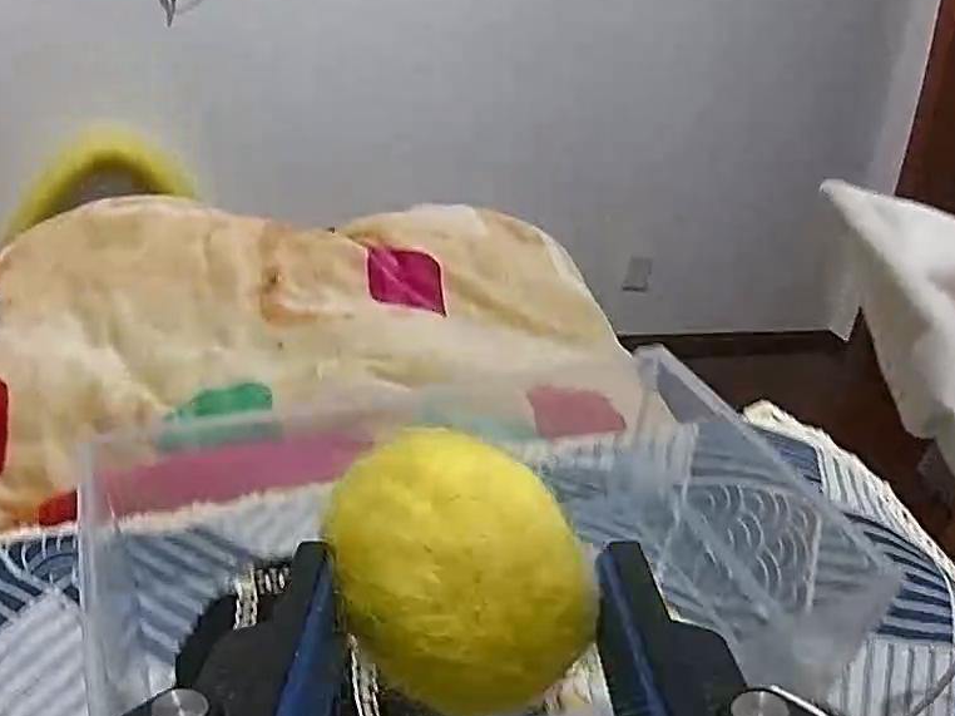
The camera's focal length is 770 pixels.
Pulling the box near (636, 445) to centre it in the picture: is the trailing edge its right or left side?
right

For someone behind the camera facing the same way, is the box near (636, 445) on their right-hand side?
yes

